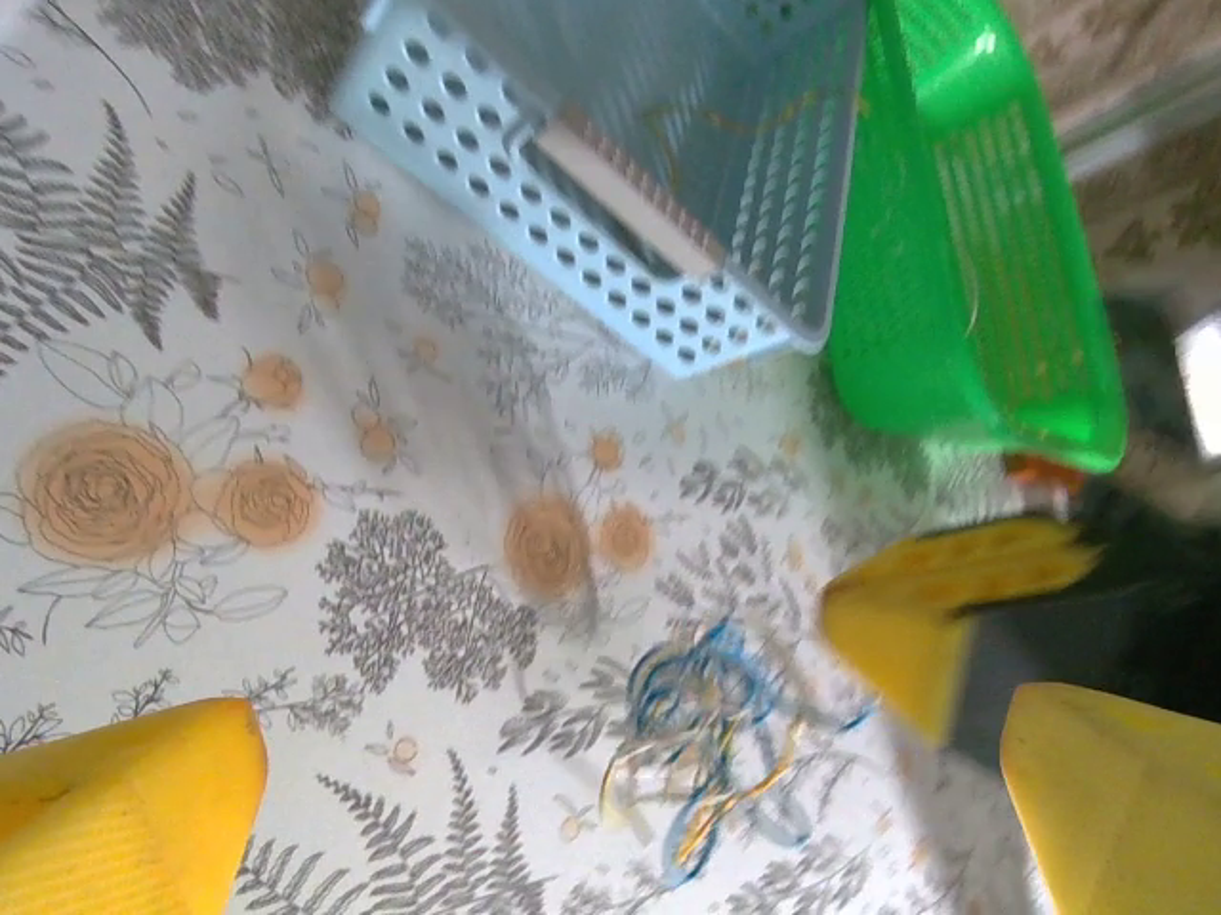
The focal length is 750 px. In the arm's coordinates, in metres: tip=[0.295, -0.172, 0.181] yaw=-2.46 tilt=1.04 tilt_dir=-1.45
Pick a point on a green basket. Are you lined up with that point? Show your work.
Green basket: at (939, 248)
Spot straight below the gripper: (245, 740)
Gap right in the picture ≈ 0.267 m
Gap up in the picture ≈ 0.234 m
Picture right, in the arm's axes = (cos(yaw), sin(yaw)) = (cos(-2.46), sin(-2.46)) = (-0.777, -0.630)
Picture up, in the arm's axes = (-sin(yaw), cos(yaw)) = (0.630, -0.777)
Move = gap right × picture right + gap up × picture up = 0.267 × (-0.777, -0.630) + 0.234 × (0.630, -0.777) = (-0.060, -0.350) m
Goal = tip + move = (0.295, -0.172) + (-0.060, -0.350) = (0.235, -0.522) m
Length of the move = √((-0.060)² + (-0.350)²) = 0.355 m
Lined up (within 0.02 m)? 0.355 ≥ 0.02, so no
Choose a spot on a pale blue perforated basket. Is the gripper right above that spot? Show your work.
Pale blue perforated basket: at (455, 84)
Spot straight below the gripper: (245, 740)
Gap right in the picture ≈ 0.014 m
Gap up in the picture ≈ 0.203 m
Picture right, in the arm's axes = (cos(yaw), sin(yaw)) = (cos(-2.46), sin(-2.46)) = (-0.777, -0.630)
Picture up, in the arm's axes = (-sin(yaw), cos(yaw)) = (0.630, -0.777)
Move = gap right × picture right + gap up × picture up = 0.014 × (-0.777, -0.630) + 0.203 × (0.630, -0.777) = (0.117, -0.167) m
Goal = tip + move = (0.295, -0.172) + (0.117, -0.167) = (0.412, -0.339) m
Length of the move = √(0.117² + (-0.167)²) = 0.204 m
Lined up (within 0.02 m)? 0.204 ≥ 0.02, so no
